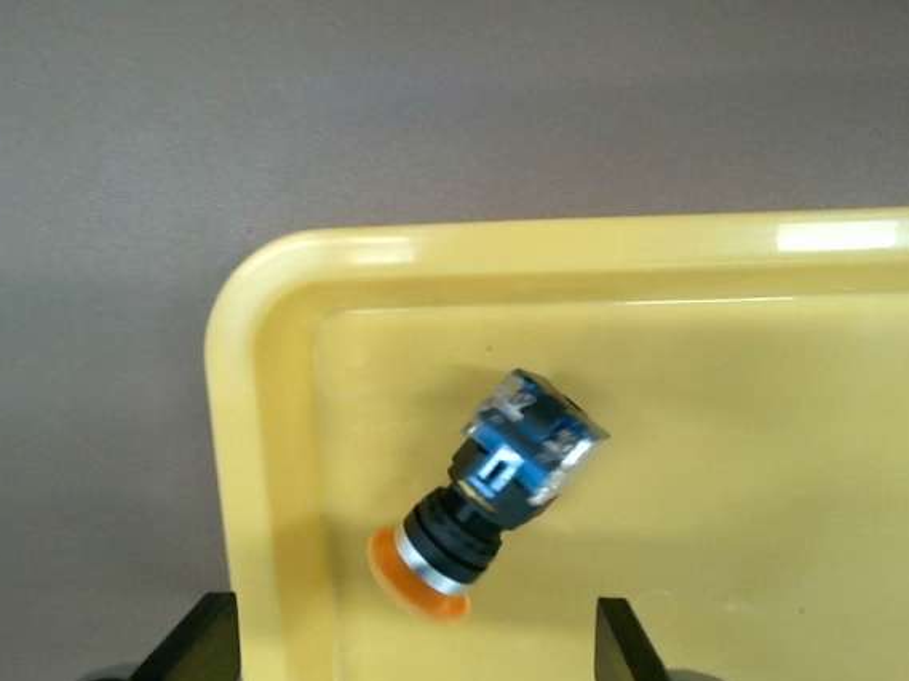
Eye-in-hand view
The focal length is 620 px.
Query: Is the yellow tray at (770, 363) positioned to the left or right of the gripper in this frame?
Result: Right, that's it.
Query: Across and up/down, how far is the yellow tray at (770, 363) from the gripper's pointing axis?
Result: The gripper should go 4.5 inches to the right and 2.4 inches up.
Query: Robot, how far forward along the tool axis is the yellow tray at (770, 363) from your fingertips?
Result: About 1.9 inches, forward only.
